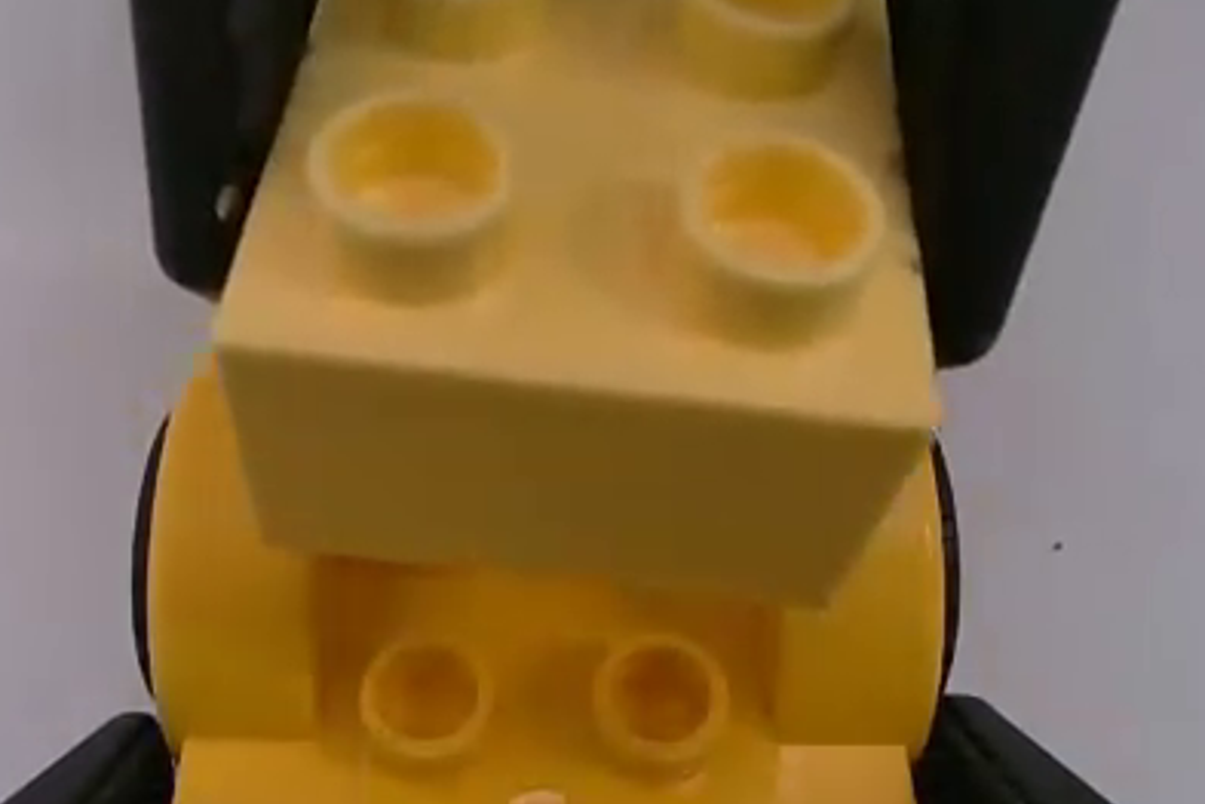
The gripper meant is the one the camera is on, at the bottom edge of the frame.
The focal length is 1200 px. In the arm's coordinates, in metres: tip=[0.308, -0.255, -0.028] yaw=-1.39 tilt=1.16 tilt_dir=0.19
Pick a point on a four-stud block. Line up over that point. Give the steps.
Four-stud block: at (590, 207)
Where the gripper would land: (544, 774)
Gap right in the image ≈ 0.003 m
Gap up in the image ≈ 0.007 m
Image right, in the arm's axes = (cos(yaw), sin(yaw)) = (cos(-1.39), sin(-1.39)) = (0.180, -0.984)
Image up, in the arm's axes = (-sin(yaw), cos(yaw)) = (0.984, 0.180)
Move = gap right × image right + gap up × image up = 0.003 × (0.180, -0.984) + 0.007 × (0.984, 0.180) = (0.007, -0.002) m
Goal = tip + move = (0.308, -0.255) + (0.007, -0.002) = (0.315, -0.257) m
Distance to move = √(0.007² + (-0.002)²) = 0.007 m
Already lined up (within 0.02 m)? 0.007 < 0.02, so yes
